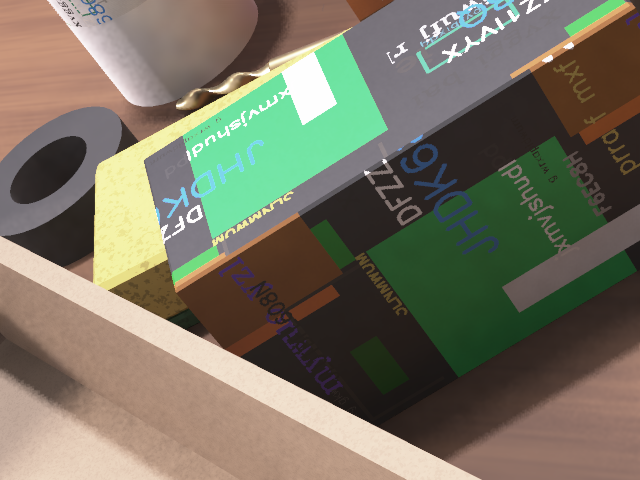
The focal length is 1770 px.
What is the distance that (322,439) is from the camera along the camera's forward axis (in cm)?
35.9

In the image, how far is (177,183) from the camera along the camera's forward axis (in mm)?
458

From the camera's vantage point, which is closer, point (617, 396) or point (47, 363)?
point (617, 396)

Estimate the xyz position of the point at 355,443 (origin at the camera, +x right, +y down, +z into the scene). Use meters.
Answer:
(0.007, 0.040, 0.349)

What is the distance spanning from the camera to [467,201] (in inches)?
16.89

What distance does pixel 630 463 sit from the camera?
0.410m

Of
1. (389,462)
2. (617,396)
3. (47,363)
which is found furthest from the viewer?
(47,363)

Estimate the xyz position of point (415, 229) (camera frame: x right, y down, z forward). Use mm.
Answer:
(23, -3, 430)

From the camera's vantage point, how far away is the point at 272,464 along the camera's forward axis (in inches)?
16.58

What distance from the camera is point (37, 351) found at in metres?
0.553

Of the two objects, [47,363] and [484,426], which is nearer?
[484,426]

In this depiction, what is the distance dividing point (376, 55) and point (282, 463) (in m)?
0.109

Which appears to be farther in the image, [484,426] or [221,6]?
[221,6]

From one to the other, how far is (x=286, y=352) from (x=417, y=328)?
1.33 inches

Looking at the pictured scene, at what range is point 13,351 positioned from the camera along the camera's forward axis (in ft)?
1.881

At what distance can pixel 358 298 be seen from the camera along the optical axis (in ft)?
1.438

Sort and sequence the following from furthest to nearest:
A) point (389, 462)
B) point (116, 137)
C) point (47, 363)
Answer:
point (116, 137) → point (47, 363) → point (389, 462)

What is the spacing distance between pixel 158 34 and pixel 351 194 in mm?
217

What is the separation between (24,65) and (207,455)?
28.9 centimetres

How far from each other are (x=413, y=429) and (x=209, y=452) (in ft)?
0.186

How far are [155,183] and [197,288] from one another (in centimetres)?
4.8

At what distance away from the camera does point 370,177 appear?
41.9 cm

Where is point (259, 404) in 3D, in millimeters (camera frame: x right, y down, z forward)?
(-13, 35, 376)
